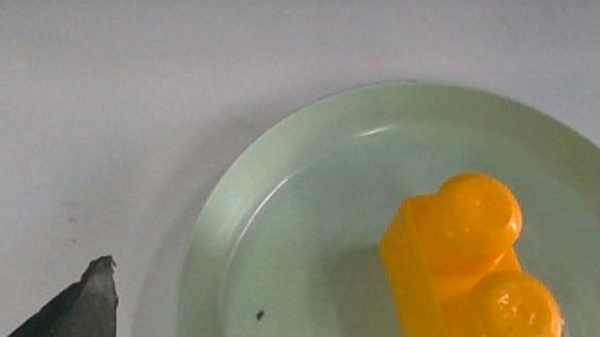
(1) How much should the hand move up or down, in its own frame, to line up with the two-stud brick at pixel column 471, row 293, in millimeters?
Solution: You'd move 68 mm down.
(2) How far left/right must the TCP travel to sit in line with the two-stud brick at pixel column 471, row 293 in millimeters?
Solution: Probably 27 mm right.
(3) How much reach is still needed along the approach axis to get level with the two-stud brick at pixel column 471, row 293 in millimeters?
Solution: Around 79 mm forward.
